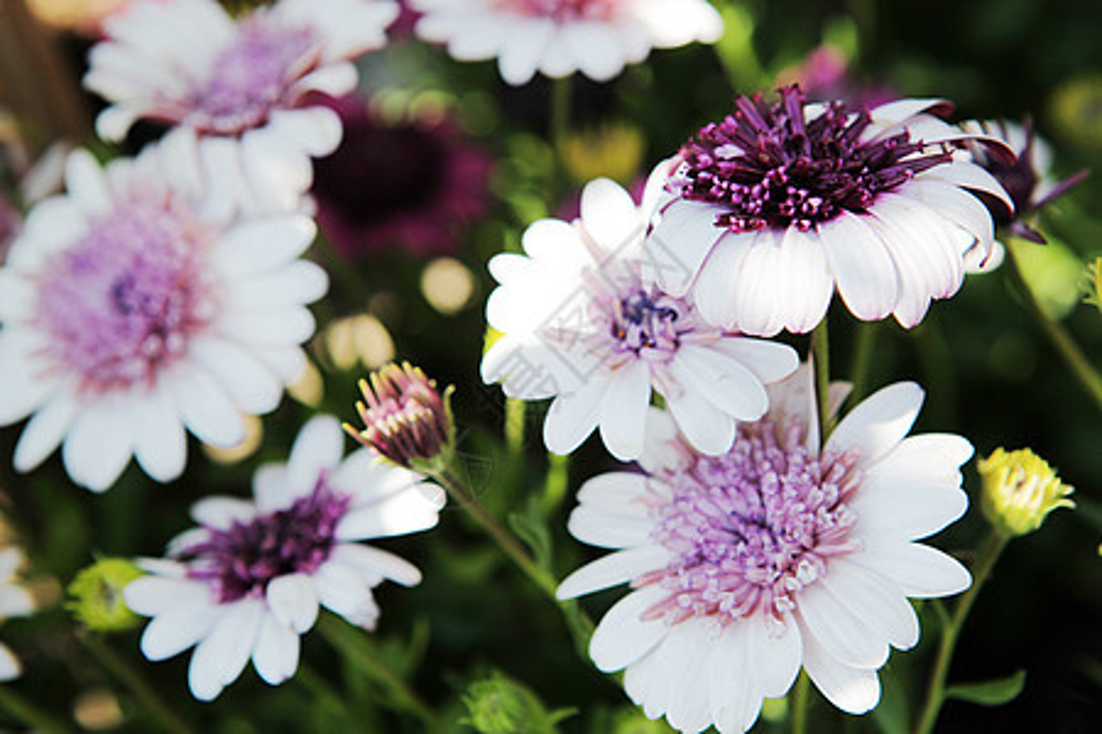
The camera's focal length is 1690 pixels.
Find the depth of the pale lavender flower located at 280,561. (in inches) 9.8 inches.
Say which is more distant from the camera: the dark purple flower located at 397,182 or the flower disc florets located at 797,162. The dark purple flower.
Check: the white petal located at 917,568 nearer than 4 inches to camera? Nope.
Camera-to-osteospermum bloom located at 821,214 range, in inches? 8.7 inches.
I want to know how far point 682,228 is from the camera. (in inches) 8.7 inches.
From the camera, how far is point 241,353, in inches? 10.8 inches.
